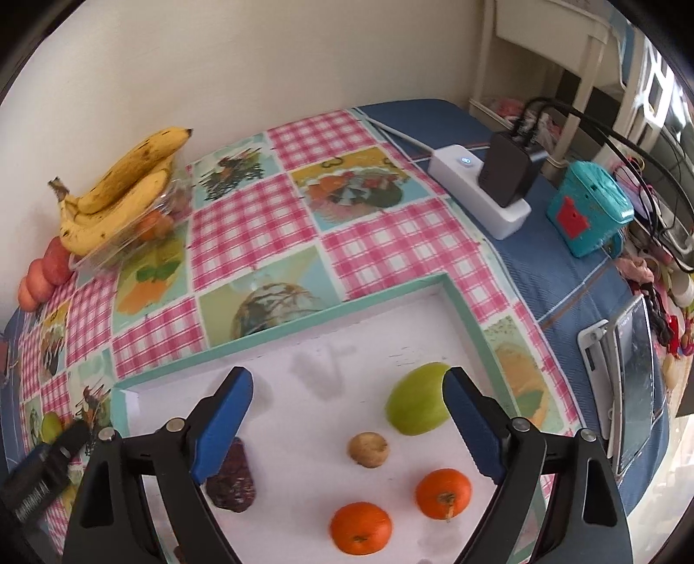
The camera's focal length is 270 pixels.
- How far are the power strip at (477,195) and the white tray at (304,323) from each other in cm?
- roughly 19.6cm
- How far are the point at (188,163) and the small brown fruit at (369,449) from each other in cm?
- roughly 43.1cm
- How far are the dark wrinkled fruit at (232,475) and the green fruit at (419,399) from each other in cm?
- roughly 12.5cm
